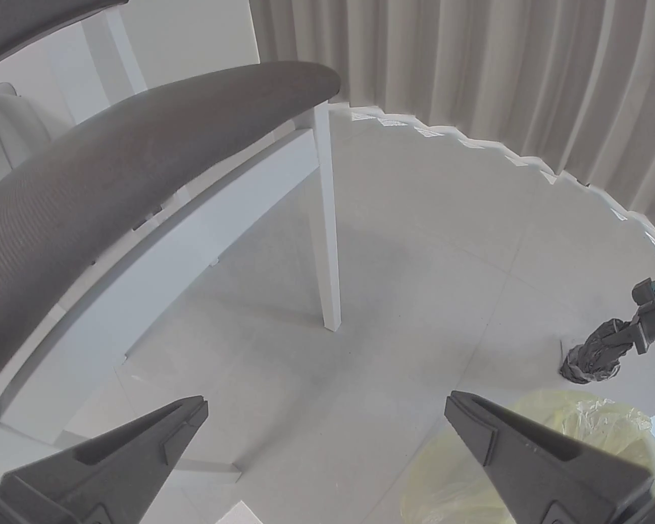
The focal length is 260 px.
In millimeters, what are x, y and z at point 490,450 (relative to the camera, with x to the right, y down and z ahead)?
(52, 58, 63)

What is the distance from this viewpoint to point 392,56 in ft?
3.424

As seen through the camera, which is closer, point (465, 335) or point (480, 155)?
point (465, 335)

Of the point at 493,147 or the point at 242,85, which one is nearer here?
the point at 242,85

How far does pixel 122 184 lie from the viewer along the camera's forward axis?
0.307 ft

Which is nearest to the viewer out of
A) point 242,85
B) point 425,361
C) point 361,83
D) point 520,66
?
point 242,85

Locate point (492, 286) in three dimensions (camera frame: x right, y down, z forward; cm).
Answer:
(39.5, 5.6, 56.6)

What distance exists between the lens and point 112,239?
3.50 inches

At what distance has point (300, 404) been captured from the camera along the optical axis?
0.426m

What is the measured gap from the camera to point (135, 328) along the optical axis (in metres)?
0.132

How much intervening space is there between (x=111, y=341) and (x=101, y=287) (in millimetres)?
32

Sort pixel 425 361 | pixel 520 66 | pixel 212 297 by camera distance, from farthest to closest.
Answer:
pixel 520 66, pixel 212 297, pixel 425 361

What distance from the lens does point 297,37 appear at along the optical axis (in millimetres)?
1248

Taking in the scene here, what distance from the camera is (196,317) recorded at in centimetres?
55.5

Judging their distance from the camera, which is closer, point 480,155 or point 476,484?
point 476,484

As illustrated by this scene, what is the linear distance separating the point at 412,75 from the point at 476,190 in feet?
2.361

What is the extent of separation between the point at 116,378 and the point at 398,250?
748 mm

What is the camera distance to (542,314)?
50.1 centimetres

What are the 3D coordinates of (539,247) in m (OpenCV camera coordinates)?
(0.615, -0.045, 0.637)

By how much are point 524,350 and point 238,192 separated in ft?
1.962

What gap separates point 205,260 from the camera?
0.170 m

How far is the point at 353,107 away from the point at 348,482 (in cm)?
159.5

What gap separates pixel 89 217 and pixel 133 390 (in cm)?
55.8
